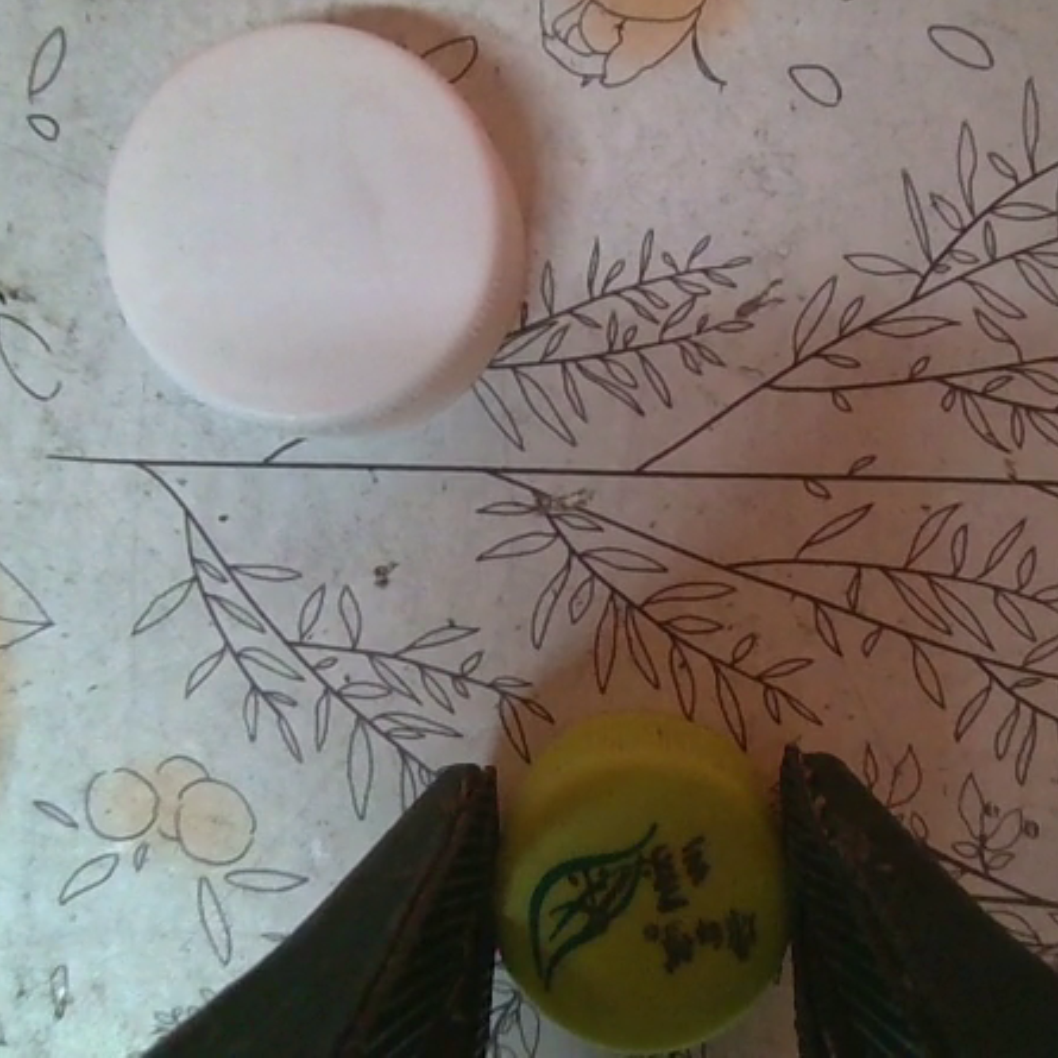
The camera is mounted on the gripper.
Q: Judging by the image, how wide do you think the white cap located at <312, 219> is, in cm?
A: 4.0 cm
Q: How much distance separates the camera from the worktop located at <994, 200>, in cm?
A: 9.6 cm
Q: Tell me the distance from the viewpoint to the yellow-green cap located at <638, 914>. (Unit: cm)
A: 8.7 cm
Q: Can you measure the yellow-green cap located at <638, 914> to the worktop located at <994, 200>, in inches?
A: 3.2 in
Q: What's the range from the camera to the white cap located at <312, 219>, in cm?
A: 8.8 cm
